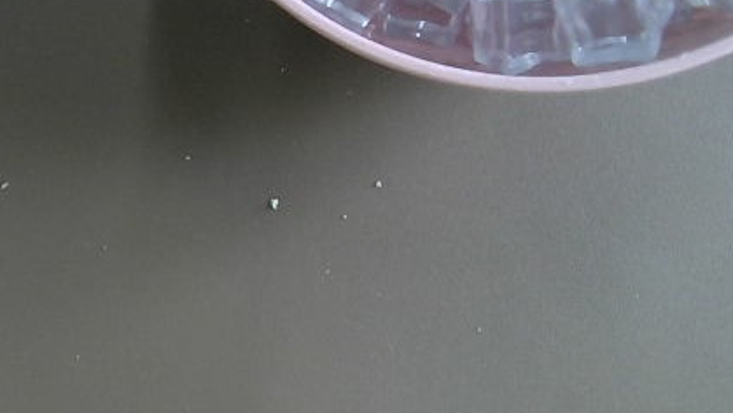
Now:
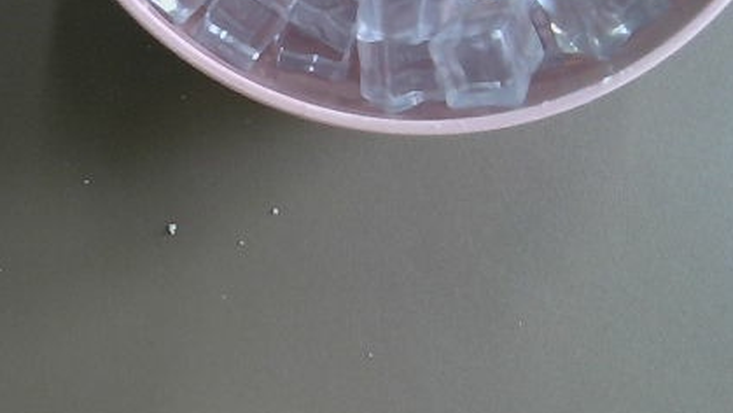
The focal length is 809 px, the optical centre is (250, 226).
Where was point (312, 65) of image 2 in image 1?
[418, 31]
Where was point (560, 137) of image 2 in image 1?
[678, 100]
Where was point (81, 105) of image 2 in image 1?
[181, 82]
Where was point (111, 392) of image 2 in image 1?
[215, 368]
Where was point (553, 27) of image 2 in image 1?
out of view
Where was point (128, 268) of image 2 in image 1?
[230, 244]
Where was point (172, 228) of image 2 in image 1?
[274, 202]
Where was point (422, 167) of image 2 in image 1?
[530, 135]
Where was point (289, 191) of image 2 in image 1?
[392, 163]
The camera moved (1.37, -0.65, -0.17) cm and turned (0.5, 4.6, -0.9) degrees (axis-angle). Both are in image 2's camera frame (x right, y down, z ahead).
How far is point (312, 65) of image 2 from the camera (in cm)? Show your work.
Match in image 1: (418, 31)
Lens distortion: small
Corrected for the turn = (418, 31) rotated by (-0.5, -4.6, 0.9) degrees = (354, 43)
Parallax in x = 354 - 312 = 42 px
Pixels from centre = 354 - 250 = 104 px
Depth = (focal length * move right - pixels from centre * move ahead) / parallax = (809 * 1.37 - 104 * (-0.17)) / 42 = (1108.33 - (-17.68)) / 42 = 1126.01 / 42 = 26.8 cm
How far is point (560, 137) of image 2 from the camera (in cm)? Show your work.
Match in image 1: (678, 100)
Lens distortion: small
Corrected for the turn = (678, 100) rotated by (-0.5, -4.6, 0.9) degrees = (599, 118)
Parallax in x = 599 - 560 = 39 px
Pixels from centre = 599 - 250 = 349 px
Depth = (focal length * move right - pixels from centre * move ahead) / parallax = (809 * 1.37 - 349 * (-0.17)) / 39 = (1108.33 - (-59.33)) / 39 = 1167.66 / 39 = 29.9 cm
